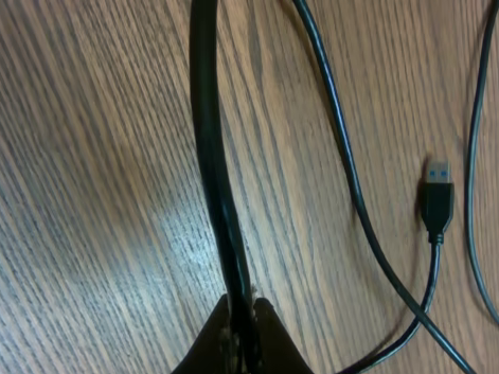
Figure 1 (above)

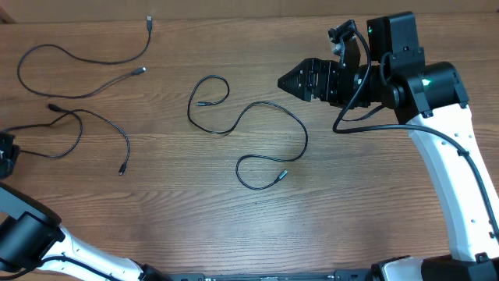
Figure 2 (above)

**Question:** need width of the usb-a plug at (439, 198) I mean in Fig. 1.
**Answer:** ~18 mm

